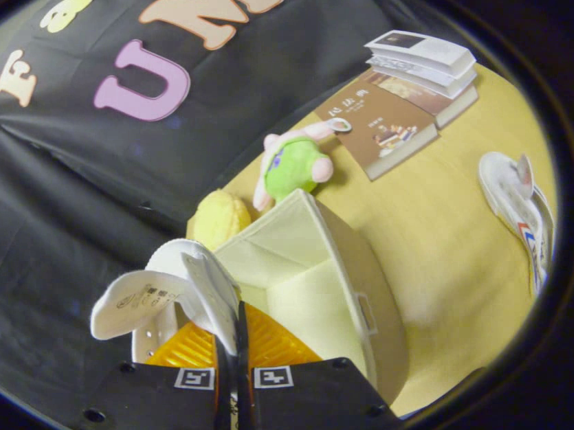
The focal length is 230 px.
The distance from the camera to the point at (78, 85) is 389 millimeters.
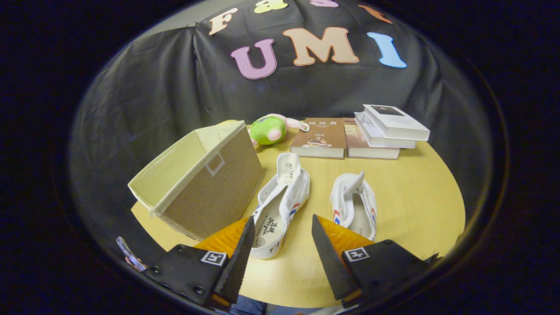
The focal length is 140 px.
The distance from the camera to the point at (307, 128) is 509 millimeters.
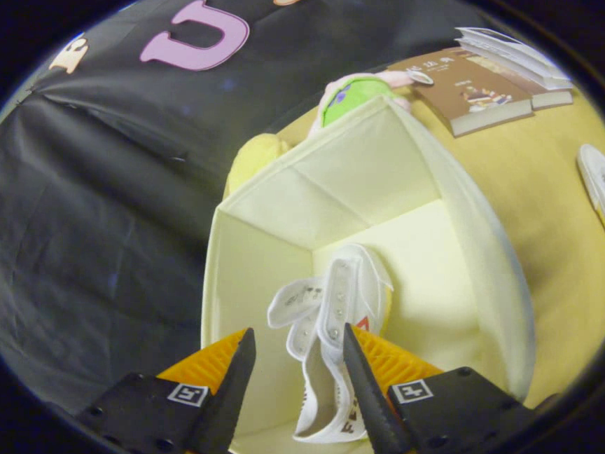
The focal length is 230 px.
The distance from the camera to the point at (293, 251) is 278 millimeters.
